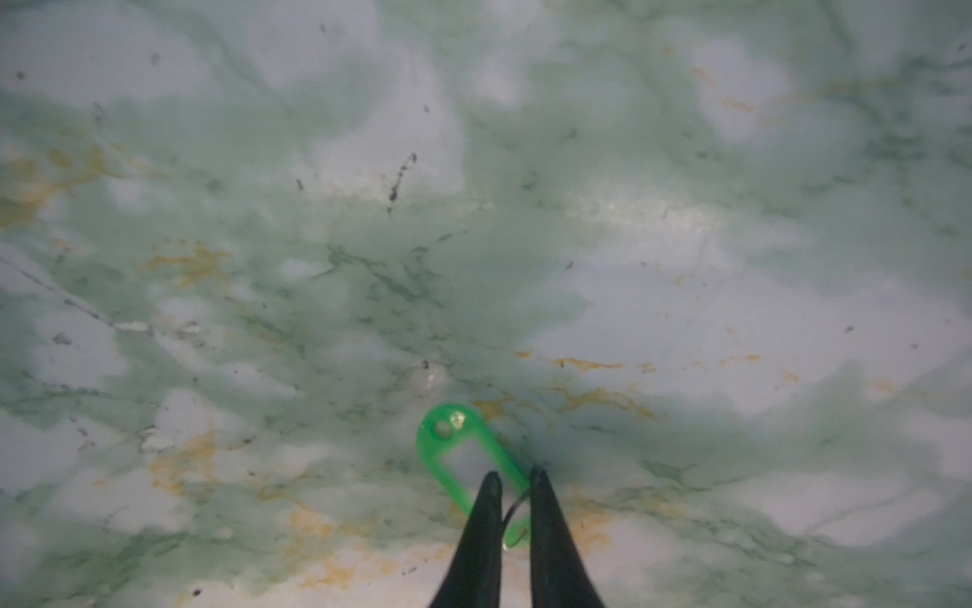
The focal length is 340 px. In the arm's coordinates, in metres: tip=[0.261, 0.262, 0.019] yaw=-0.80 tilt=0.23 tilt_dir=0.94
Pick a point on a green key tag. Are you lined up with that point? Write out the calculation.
Green key tag: at (460, 452)
Spot straight below the gripper: (508, 467)
Offset right in the image: about -0.015 m
Offset up in the image: about 0.005 m
Image right, in the arm's axes = (cos(yaw), sin(yaw)) = (cos(-0.80), sin(-0.80)) = (0.697, -0.717)
Image up, in the arm's axes = (-sin(yaw), cos(yaw)) = (0.717, 0.697)
Move = offset right * image right + offset up * image up = -0.015 * (0.697, -0.717) + 0.005 * (0.717, 0.697) = (-0.007, 0.014) m
Goal = tip + move = (0.261, 0.262) + (-0.007, 0.014) = (0.254, 0.276) m
Distance to move = sqrt((-0.007)^2 + 0.014^2) = 0.016 m
Lined up (within 0.02 m)? 0.016 < 0.02, so yes
